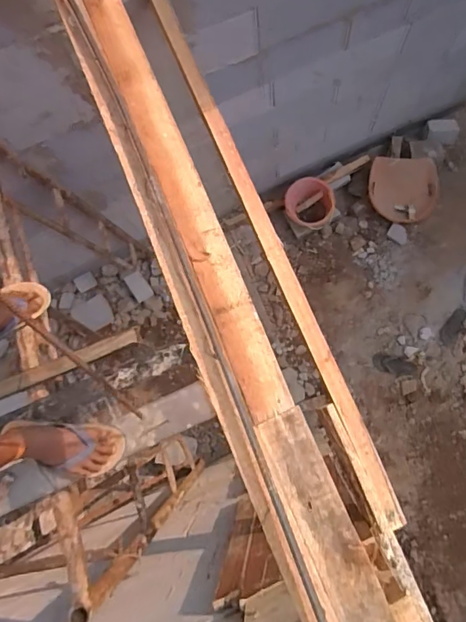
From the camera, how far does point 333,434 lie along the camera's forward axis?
951 millimetres

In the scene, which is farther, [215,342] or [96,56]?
[96,56]

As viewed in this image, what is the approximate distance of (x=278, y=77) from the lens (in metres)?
1.774

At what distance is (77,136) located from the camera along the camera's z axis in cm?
172.4

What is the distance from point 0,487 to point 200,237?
2.851ft

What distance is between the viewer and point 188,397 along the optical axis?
1.146m

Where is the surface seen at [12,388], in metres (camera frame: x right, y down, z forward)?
(-0.534, 0.174, 1.205)

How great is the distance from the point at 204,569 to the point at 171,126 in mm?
1032

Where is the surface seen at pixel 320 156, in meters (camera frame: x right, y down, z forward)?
(0.559, -0.989, 2.704)

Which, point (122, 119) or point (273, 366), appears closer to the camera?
point (273, 366)

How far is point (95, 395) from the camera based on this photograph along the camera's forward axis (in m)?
1.153

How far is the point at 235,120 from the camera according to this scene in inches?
77.83

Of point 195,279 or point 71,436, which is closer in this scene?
point 195,279

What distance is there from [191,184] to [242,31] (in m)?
1.054

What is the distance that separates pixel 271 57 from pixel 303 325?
49.72 inches

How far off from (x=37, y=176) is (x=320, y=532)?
5.420 feet

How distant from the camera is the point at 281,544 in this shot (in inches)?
21.90

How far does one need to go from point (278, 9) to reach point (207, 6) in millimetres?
231

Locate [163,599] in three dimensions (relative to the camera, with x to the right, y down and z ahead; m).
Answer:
(-0.151, 0.653, 1.185)

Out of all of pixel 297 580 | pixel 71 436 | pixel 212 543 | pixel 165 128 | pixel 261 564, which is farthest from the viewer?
pixel 212 543

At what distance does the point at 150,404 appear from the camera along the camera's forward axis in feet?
3.770

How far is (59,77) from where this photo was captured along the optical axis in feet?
4.443

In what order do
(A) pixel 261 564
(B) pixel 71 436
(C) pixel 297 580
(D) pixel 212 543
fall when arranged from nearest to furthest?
1. (C) pixel 297 580
2. (A) pixel 261 564
3. (B) pixel 71 436
4. (D) pixel 212 543
